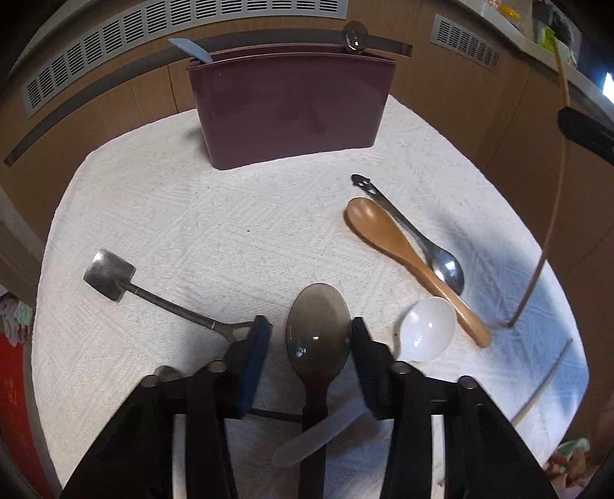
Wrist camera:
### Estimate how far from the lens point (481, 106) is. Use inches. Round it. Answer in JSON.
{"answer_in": 17}

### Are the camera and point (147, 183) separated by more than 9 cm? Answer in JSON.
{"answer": true}

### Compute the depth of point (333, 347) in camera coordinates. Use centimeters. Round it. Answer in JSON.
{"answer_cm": 10}

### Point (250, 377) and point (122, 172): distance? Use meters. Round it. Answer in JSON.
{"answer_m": 0.28}

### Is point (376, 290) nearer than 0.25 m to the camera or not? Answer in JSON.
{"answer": true}

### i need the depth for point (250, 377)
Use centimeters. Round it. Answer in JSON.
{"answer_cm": 8}

